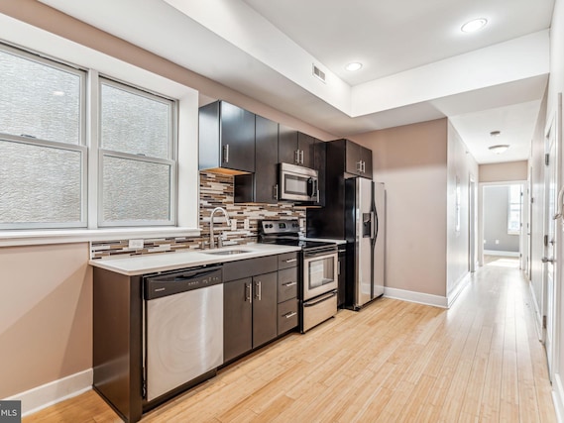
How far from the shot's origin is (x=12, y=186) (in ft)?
6.50

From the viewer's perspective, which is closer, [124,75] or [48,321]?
[48,321]

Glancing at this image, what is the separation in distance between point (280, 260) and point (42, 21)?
2.50 metres

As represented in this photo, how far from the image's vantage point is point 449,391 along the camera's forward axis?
2.23 m

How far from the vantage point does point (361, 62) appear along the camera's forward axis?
350 cm

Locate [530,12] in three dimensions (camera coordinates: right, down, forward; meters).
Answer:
(2.09, -1.68, 2.67)

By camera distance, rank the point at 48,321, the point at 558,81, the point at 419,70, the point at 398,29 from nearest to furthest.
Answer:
the point at 48,321 < the point at 558,81 < the point at 398,29 < the point at 419,70

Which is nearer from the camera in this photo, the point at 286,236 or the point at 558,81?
the point at 558,81

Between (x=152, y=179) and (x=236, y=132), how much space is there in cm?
91

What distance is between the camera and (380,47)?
318cm

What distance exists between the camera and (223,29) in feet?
7.56

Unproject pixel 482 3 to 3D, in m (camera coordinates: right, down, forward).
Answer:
(1.61, -1.68, 2.55)

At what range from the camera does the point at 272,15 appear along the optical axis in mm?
2649

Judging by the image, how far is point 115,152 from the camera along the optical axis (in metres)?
2.52

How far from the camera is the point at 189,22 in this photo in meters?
2.12

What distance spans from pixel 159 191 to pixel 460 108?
364cm

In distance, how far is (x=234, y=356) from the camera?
2.45m

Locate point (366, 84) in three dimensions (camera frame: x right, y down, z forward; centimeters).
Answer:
(108, -164, 401)

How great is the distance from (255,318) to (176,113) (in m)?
2.11

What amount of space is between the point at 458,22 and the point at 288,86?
5.21ft

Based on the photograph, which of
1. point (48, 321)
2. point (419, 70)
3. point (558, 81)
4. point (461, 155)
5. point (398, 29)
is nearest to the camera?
point (48, 321)

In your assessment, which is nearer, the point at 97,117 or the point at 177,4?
the point at 177,4

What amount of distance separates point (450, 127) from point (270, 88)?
110 inches
